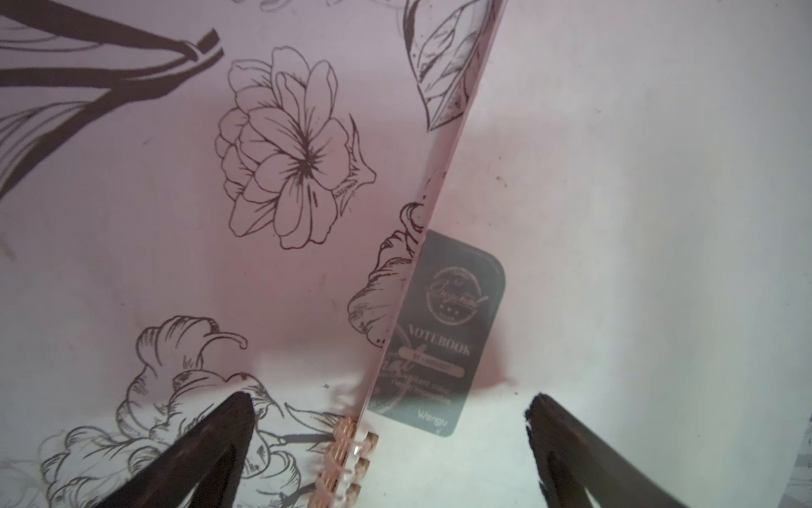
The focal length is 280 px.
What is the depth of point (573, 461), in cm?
7.3
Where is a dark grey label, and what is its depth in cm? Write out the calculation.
Location: (435, 346)
Edges: (407, 423), (471, 246)
Size in pixels = √((471 − 407)² + (423 − 246)²) = 188 px
Actual size ≈ 6.5 cm
Depth = focal length × actual size / size in pixels = 280 × 6.5 / 188 = 9.7 cm
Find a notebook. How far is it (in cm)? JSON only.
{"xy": [226, 143], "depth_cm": 9.8}
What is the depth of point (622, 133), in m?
0.100
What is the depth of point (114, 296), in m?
0.098
